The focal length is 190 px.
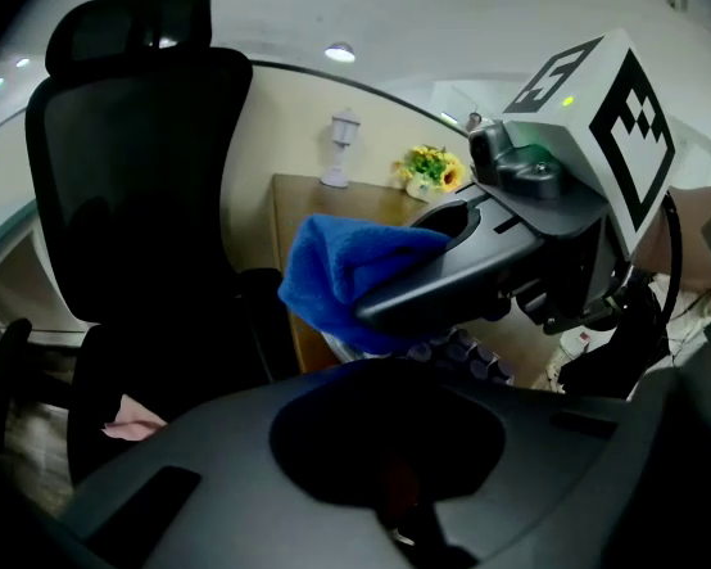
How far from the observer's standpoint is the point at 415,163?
510 millimetres

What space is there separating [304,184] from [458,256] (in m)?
0.433

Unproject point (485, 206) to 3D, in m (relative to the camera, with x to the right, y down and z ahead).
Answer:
(0.081, -0.048, 0.098)

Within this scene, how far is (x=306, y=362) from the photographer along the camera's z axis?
13.3 centimetres

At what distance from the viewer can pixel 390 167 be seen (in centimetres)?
54.3

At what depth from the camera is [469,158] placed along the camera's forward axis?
2.005ft

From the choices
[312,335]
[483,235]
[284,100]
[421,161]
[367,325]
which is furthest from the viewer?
[421,161]

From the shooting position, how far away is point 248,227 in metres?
0.511

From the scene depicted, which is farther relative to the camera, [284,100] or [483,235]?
[284,100]

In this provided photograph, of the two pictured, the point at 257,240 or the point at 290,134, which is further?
the point at 257,240

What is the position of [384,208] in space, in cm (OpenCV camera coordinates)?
(6.3, -16.9, 40.6)

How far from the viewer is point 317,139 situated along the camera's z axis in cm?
42.1

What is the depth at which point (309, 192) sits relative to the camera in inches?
15.35

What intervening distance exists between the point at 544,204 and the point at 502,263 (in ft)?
0.141

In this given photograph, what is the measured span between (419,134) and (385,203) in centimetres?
31.6

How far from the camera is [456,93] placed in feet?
7.253

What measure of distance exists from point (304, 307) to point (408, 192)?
0.572 meters
